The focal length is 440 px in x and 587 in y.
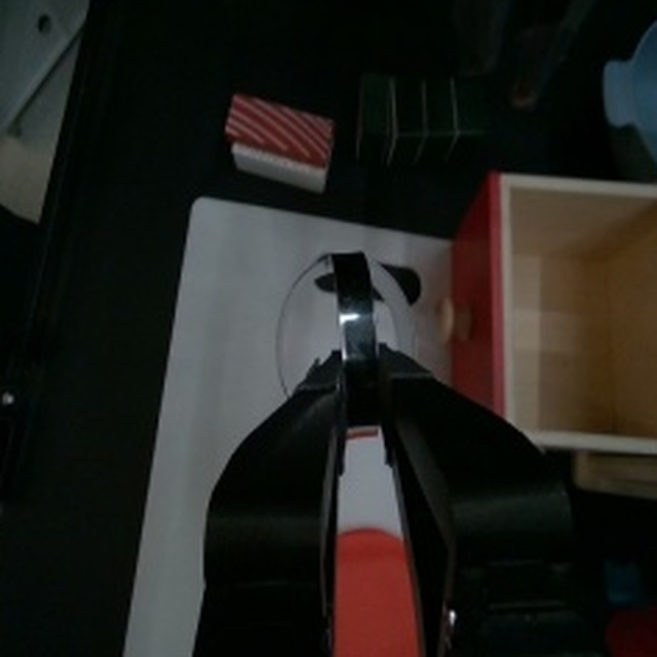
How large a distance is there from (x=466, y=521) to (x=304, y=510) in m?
0.03

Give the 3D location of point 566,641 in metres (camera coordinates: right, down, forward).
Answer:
(0.035, 0.035, 0.064)

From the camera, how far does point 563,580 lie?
2.75 inches

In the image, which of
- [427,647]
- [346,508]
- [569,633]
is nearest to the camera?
[569,633]

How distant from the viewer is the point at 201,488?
11.50 inches

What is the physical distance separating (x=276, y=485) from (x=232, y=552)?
0.035 feet

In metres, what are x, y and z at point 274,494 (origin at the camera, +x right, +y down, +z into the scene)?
(-0.009, 0.021, 0.075)

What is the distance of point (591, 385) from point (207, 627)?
1.002ft

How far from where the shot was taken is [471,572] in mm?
71

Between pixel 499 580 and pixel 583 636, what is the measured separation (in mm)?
12

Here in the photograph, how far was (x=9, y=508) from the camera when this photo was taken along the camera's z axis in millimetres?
294

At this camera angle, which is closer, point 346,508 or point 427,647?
point 427,647

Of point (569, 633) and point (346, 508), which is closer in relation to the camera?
point (569, 633)

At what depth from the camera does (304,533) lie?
0.07 m

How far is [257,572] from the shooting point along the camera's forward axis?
2.81 inches

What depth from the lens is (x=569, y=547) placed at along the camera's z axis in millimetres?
71

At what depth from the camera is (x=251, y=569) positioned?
0.07 meters

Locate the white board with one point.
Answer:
(232, 435)
